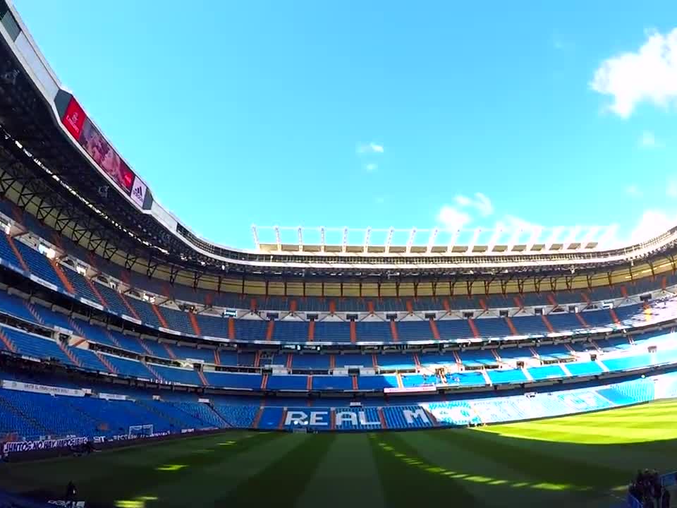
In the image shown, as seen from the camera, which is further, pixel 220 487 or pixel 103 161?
pixel 103 161

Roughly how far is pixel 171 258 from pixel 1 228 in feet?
54.0

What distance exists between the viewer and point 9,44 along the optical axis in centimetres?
2014

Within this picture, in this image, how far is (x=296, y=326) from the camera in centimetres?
5319

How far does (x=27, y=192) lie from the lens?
114ft

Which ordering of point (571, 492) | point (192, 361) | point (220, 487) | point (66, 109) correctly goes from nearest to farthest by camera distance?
point (571, 492) < point (220, 487) < point (66, 109) < point (192, 361)

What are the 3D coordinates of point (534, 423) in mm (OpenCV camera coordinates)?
(15969, 13805, 35363)

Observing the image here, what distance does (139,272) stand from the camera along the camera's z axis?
48622 millimetres

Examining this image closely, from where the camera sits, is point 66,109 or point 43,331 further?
point 43,331

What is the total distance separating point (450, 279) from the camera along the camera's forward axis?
54.9m

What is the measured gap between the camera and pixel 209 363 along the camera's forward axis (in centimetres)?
4837

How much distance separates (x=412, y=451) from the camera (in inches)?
977

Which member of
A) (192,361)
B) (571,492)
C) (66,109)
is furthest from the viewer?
(192,361)

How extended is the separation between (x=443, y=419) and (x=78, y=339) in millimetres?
30722

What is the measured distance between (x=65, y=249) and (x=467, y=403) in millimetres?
38321

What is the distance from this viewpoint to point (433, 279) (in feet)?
180

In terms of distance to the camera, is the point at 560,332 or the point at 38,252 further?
the point at 560,332

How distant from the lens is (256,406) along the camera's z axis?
4497 centimetres

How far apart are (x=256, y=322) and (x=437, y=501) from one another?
41.5 m

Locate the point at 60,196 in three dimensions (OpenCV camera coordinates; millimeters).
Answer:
(-20127, -4184, 34358)

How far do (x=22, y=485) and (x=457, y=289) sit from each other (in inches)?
1912

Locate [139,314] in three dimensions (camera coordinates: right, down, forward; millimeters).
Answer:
(-18379, 5618, 43311)

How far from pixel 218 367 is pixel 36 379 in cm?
1976
